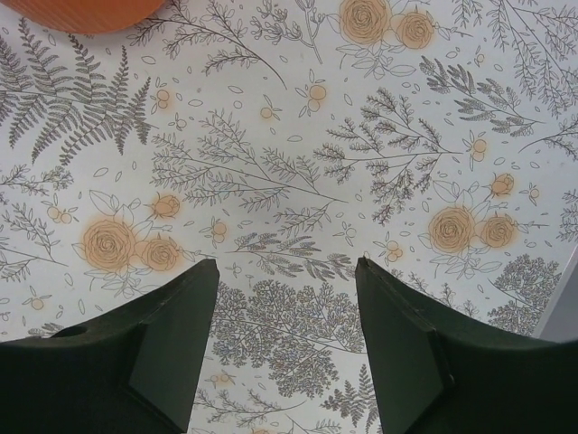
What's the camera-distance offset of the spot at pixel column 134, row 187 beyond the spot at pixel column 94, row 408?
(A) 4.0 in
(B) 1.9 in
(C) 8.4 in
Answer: (C)
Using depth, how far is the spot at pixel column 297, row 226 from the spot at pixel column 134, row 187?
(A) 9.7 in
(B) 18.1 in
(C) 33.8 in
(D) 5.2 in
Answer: (D)
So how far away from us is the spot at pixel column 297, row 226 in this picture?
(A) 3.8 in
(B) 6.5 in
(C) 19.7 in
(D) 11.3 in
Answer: (D)
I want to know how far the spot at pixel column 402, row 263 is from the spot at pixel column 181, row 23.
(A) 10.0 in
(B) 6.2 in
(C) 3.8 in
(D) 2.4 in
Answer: (A)
